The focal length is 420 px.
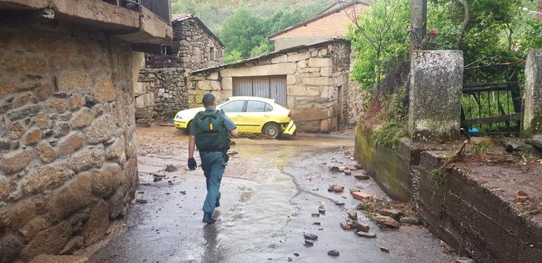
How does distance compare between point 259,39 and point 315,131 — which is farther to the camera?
point 259,39

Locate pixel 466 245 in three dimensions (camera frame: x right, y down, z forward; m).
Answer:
(1.88, 1.10, 4.01)

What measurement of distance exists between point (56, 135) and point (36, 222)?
31.3 inches

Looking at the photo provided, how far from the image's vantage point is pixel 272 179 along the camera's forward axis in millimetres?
7797

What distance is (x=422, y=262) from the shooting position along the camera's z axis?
13.3ft

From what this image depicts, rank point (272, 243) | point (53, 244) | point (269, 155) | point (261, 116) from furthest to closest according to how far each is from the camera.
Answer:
point (261, 116) → point (269, 155) → point (272, 243) → point (53, 244)

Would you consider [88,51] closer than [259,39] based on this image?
Yes

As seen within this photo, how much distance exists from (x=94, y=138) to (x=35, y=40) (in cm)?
124

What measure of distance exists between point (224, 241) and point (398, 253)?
1.84m

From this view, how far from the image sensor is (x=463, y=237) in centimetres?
407

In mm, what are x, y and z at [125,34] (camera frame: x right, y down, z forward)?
(-1671, -1114, 4793)

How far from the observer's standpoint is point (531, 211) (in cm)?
305

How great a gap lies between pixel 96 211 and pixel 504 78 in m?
6.28

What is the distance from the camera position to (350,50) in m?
18.0

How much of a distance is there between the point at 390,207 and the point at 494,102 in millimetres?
2751

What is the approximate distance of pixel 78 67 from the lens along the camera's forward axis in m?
4.16

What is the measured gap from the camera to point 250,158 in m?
10.0

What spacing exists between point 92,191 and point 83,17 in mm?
1825

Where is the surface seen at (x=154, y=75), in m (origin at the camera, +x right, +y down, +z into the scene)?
(-5.14, -2.49, 18.36)

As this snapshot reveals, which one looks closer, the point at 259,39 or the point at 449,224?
the point at 449,224

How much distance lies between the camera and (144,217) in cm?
540

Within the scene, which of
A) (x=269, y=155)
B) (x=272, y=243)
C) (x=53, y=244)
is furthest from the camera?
(x=269, y=155)
